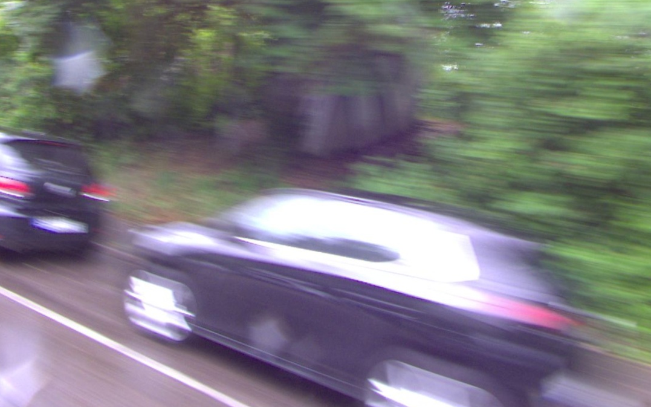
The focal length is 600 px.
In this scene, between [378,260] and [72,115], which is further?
[72,115]

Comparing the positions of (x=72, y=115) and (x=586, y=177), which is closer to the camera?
(x=586, y=177)

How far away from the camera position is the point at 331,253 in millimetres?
3907

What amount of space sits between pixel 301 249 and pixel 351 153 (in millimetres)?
9165

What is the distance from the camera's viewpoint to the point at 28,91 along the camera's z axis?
14087mm

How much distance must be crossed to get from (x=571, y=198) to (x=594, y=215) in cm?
33

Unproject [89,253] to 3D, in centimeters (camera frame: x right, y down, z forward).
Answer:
(-301, 61, 787)

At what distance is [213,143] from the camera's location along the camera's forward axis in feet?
48.0

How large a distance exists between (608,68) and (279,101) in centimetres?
686

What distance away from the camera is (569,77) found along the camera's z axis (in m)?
6.75

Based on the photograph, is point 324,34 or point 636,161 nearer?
point 636,161

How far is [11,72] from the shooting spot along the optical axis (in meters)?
14.7

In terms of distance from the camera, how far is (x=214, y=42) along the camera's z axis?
17401 millimetres

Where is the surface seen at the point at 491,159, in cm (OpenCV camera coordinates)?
(214, -54, 752)

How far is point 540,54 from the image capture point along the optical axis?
23.2 feet

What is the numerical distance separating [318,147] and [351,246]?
947 centimetres

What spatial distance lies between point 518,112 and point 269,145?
5.84 metres

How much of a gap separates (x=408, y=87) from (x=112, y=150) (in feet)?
23.2

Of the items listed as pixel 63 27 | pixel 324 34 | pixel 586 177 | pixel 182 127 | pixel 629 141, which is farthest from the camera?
pixel 182 127

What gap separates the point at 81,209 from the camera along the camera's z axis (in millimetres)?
7116

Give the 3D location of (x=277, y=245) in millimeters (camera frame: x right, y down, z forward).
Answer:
(-338, 284, 4259)

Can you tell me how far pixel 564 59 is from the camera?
24.6 feet

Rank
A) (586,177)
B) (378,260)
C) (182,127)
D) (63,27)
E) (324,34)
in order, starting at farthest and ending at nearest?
1. (182,127)
2. (63,27)
3. (324,34)
4. (586,177)
5. (378,260)
